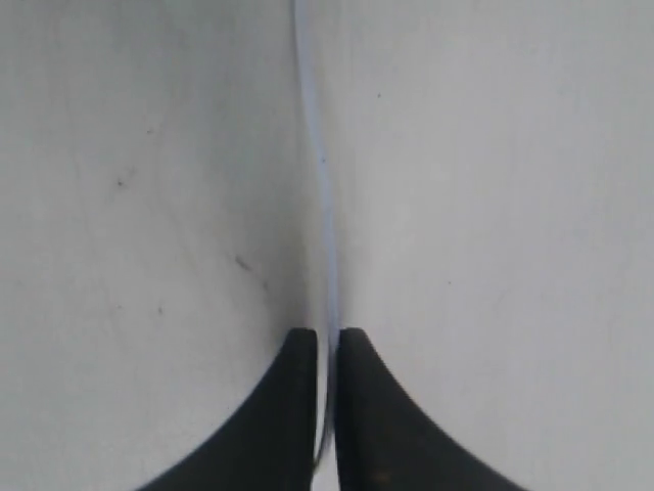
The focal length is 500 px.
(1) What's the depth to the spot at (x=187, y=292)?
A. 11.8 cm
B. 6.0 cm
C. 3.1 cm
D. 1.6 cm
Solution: A
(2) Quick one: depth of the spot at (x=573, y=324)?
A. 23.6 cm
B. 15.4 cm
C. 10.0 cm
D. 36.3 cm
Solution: B
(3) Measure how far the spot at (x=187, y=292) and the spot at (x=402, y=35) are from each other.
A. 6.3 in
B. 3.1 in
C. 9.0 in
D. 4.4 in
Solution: B
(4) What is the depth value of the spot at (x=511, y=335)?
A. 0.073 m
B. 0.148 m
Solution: B
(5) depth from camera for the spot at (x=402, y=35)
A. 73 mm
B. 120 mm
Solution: B
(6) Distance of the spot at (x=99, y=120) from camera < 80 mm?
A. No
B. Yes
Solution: A
